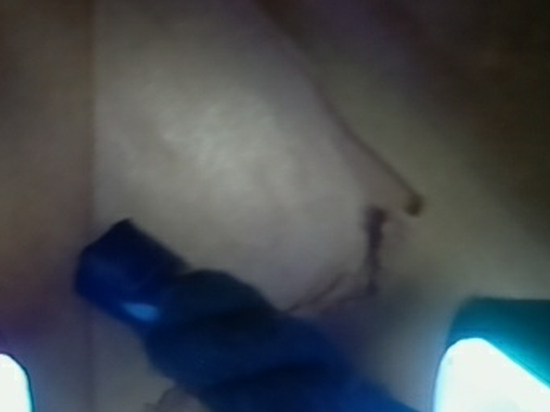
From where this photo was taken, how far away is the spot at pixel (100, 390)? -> 0.093 m
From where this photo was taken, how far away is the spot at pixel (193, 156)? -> 0.095 m
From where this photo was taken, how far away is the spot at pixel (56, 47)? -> 0.088 m
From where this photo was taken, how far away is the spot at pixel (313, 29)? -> 0.098 m
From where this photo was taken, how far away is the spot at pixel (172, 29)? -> 0.093 m
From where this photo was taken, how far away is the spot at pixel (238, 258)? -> 0.098 m
